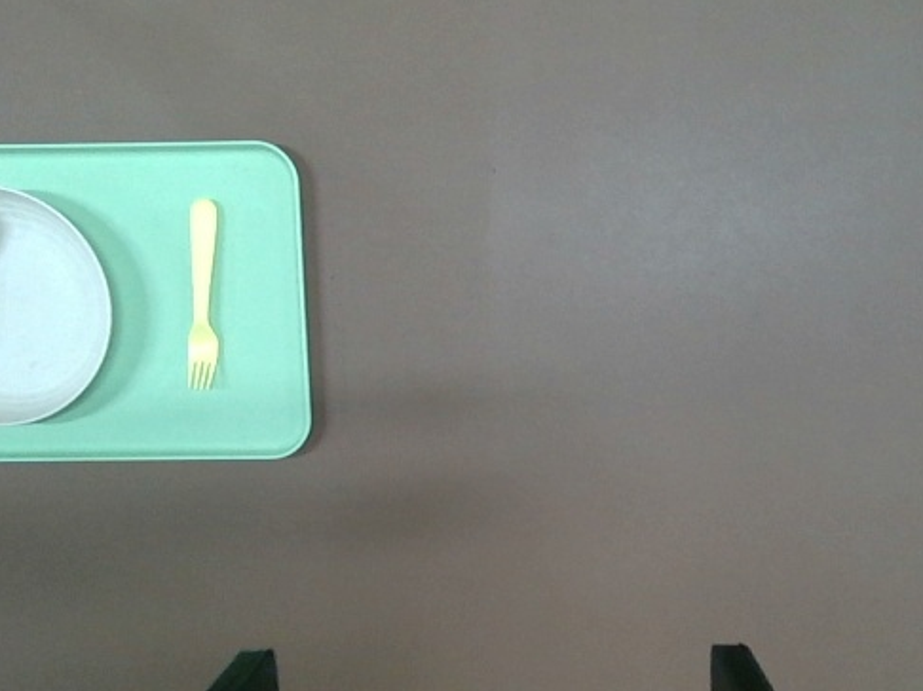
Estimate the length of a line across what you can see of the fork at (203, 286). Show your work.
Actual size: about 15.8 cm
Opposite edges: (203, 200), (203, 388)
Size in pixels = 388 - 200 = 188 px
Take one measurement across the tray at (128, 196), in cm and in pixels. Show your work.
Actual size: about 26.7 cm
Opposite edges: (118, 144), (121, 457)
Size in pixels = sqrt((121 - 118)^2 + (457 - 144)^2) = 313 px
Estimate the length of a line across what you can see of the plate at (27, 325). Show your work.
Actual size: about 19.3 cm
Opposite edges: (21, 192), (21, 422)
Size in pixels = 422 - 192 = 230 px
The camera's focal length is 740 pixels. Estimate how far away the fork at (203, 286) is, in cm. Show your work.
Depth = focal length * actual size / size in pixels = 740 * 15.8 / 188 = 62.2 cm
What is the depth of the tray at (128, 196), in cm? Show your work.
Depth = focal length * actual size / size in pixels = 740 * 26.7 / 313 = 63.1 cm
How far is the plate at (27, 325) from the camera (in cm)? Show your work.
Depth = focal length * actual size / size in pixels = 740 * 19.3 / 230 = 62.1 cm
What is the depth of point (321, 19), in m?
0.593
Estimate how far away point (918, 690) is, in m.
0.661
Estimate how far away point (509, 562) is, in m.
0.650
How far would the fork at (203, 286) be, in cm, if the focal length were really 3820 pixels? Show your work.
Depth = focal length * actual size / size in pixels = 3820 * 15.8 / 188 = 321.0 cm
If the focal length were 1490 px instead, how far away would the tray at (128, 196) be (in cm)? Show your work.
Depth = focal length * actual size / size in pixels = 1490 * 26.7 / 313 = 127.1 cm
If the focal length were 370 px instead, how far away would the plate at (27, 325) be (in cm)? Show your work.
Depth = focal length * actual size / size in pixels = 370 * 19.3 / 230 = 31.0 cm
